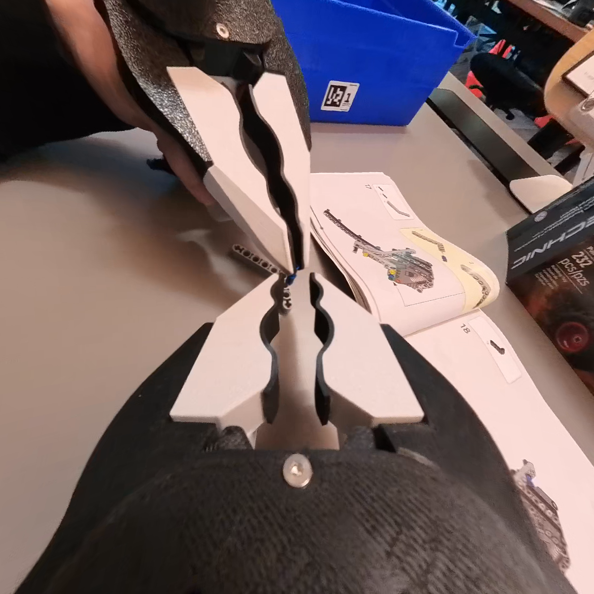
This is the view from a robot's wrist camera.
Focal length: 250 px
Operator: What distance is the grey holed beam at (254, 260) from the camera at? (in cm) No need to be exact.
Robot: About 19 cm
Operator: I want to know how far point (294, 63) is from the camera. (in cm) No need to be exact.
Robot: About 14 cm
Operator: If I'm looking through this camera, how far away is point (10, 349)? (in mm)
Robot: About 130 mm
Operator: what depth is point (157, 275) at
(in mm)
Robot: About 168 mm
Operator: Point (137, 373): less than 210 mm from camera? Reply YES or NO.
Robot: YES
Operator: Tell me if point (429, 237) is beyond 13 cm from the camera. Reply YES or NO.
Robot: YES
